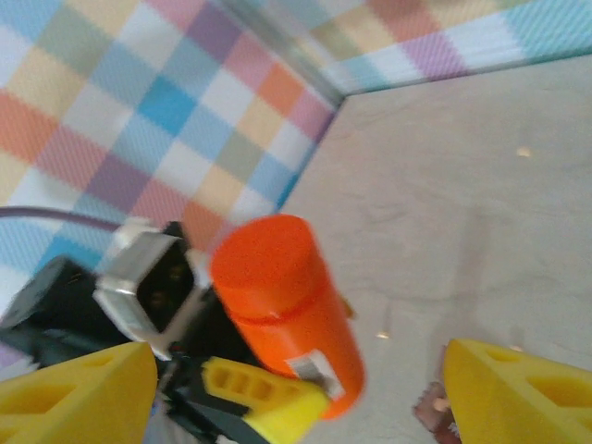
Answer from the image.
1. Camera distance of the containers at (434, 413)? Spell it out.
thirty-three centimetres
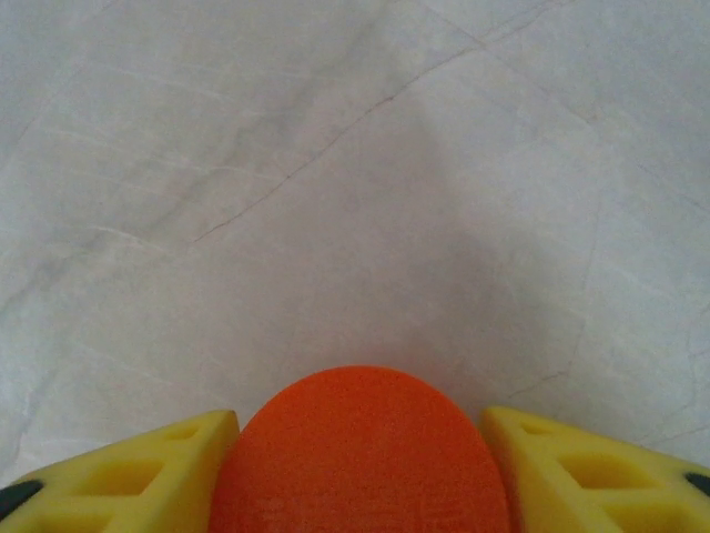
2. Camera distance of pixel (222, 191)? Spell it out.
eleven centimetres
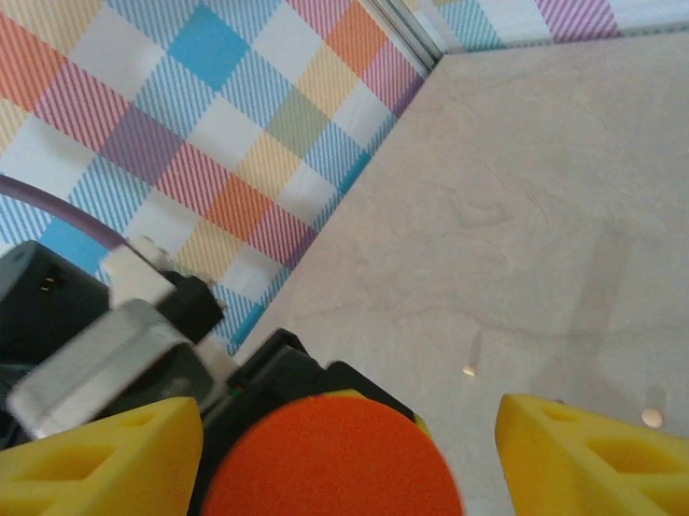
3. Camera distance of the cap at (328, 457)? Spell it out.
eight centimetres
